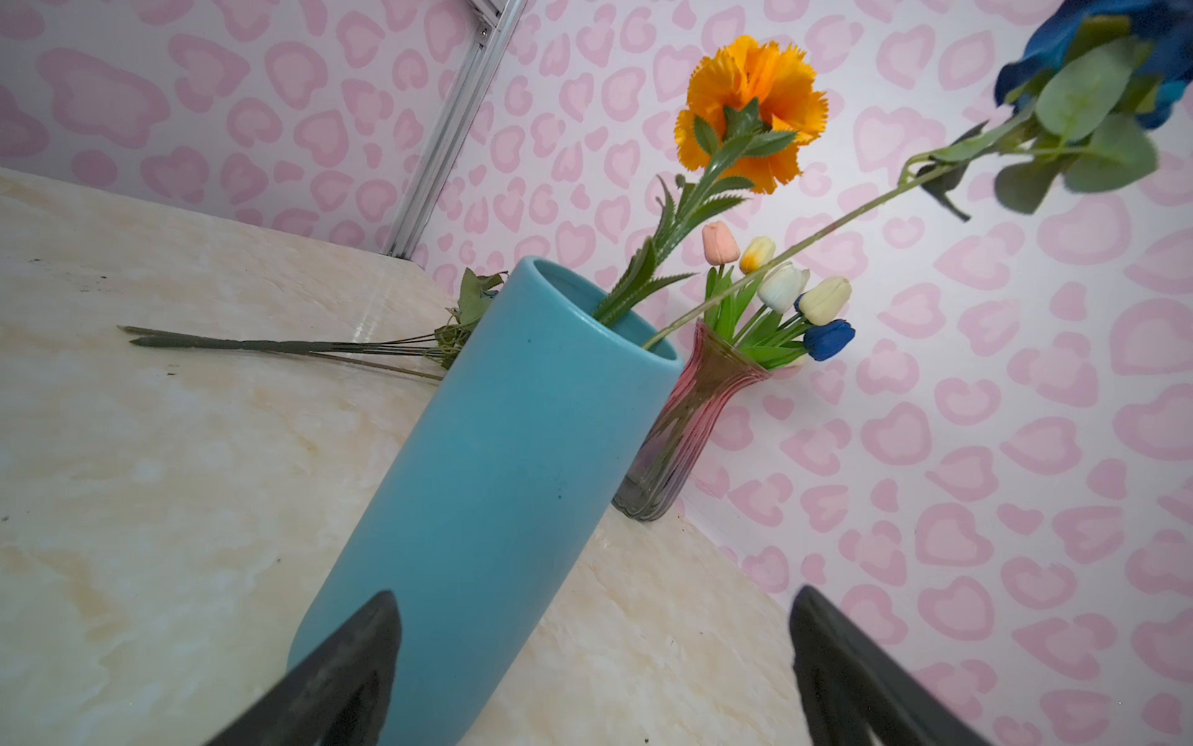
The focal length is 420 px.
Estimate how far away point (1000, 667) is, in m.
0.470
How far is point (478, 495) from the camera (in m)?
0.140
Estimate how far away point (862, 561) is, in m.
0.520
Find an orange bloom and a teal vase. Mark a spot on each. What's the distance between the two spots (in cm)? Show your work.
Orange bloom: at (768, 73), depth ≈ 21.7 cm
Teal vase: at (499, 485), depth ≈ 13.9 cm
Gap in the image plane ≈ 21.9 cm
Depth gap = 21.7 - 13.9 = 7.8 cm
Straight-line distance = sqrt(gap in the image plane^2 + depth gap^2) = sqrt(21.9^2 + 7.8^2) = 23.2 cm
